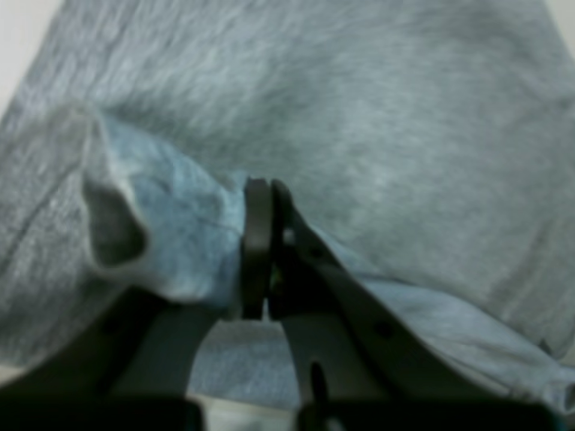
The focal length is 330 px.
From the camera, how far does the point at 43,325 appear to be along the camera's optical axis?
0.440ft

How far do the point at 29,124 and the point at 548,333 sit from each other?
1.964 ft

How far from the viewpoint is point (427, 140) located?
0.803 feet

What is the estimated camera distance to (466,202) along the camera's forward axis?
0.956ft

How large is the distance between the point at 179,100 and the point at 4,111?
0.221ft

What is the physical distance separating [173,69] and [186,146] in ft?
0.112

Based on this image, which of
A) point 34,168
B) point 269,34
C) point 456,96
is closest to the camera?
point 34,168

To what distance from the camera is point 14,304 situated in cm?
12.5

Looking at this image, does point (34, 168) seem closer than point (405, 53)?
Yes

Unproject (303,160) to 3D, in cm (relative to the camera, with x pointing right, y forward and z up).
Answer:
(0.9, 19.0, 3.2)

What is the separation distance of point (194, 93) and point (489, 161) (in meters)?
0.261

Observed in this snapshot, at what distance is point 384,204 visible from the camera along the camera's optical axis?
9.22 inches

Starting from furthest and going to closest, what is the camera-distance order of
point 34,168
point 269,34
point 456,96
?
point 456,96, point 269,34, point 34,168

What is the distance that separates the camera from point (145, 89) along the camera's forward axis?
0.136 metres

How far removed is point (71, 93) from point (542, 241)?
46.6cm

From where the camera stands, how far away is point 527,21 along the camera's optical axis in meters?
0.279

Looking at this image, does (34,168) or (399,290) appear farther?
(399,290)

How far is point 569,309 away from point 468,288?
289 millimetres

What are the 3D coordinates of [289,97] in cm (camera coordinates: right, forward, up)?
(0.1, 17.6, 6.3)

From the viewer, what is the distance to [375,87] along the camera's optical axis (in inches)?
8.18

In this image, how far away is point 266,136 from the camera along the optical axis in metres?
0.175

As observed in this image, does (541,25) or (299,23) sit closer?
(299,23)

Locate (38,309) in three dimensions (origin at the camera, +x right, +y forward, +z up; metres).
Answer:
(-0.109, 0.131, -0.041)
